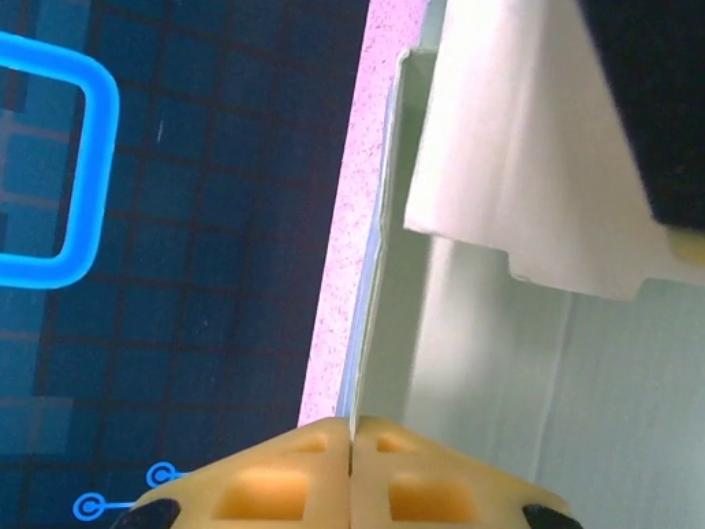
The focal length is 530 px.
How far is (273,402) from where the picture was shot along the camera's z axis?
358 millimetres

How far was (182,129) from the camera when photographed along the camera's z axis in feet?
1.026

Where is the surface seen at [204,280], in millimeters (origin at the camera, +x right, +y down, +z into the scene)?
(-92, 10, 329)

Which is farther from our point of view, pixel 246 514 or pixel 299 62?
pixel 299 62

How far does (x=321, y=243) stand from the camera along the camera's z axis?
1.174 feet

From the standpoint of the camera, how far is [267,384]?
354 mm

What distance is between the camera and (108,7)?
28.9 cm

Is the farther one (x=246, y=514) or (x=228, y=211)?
(x=228, y=211)

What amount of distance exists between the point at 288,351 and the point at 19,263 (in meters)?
0.168

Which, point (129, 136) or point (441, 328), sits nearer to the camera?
point (441, 328)

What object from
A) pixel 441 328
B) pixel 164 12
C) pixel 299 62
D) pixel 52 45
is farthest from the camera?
pixel 299 62

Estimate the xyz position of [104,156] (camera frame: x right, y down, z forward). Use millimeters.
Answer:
(-141, -61, 298)

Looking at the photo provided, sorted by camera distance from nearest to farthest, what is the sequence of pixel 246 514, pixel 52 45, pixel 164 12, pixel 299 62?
pixel 246 514 < pixel 52 45 < pixel 164 12 < pixel 299 62

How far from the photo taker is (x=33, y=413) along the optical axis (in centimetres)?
29.9

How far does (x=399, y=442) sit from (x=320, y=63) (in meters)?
0.306

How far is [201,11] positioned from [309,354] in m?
0.226

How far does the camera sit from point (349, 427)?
0.086 meters

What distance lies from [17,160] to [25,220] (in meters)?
0.033

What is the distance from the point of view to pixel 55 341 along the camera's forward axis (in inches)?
11.76

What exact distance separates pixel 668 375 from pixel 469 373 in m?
0.054

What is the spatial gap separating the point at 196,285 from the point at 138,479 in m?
0.125

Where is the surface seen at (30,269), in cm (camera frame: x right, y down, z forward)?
(-17.8, 0.3, 28.9)

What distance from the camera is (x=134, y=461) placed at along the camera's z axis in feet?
1.066
